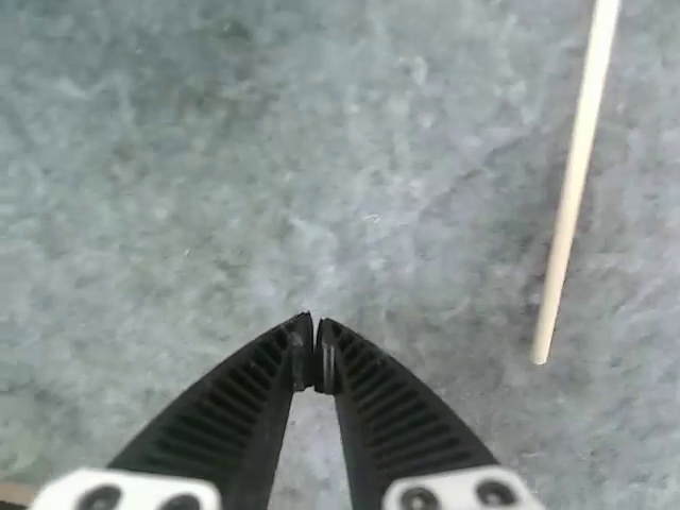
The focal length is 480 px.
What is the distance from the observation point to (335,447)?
0.625 ft

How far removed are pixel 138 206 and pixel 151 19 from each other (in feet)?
0.177

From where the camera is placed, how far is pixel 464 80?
0.151m

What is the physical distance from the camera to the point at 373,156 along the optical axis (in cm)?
15.6

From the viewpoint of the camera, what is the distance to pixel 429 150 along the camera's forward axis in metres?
0.157

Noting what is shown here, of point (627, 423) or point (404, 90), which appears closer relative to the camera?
point (404, 90)

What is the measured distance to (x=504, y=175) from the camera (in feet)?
0.535

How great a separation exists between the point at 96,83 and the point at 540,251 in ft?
0.505

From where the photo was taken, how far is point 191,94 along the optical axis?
0.468 feet

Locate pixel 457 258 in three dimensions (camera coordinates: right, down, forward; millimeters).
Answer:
(43, 3, 171)

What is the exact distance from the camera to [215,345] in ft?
0.559

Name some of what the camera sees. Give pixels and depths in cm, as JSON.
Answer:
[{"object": "loose chopstick", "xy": [575, 181], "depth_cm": 16.6}]

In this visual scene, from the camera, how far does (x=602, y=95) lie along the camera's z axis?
157 mm

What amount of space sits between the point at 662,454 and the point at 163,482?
0.755 ft

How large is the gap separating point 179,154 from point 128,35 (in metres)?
0.035

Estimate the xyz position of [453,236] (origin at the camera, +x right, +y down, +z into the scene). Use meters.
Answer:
(0.041, -0.005, 0.168)

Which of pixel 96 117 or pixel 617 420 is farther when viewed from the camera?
pixel 617 420

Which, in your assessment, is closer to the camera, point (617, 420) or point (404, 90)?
point (404, 90)
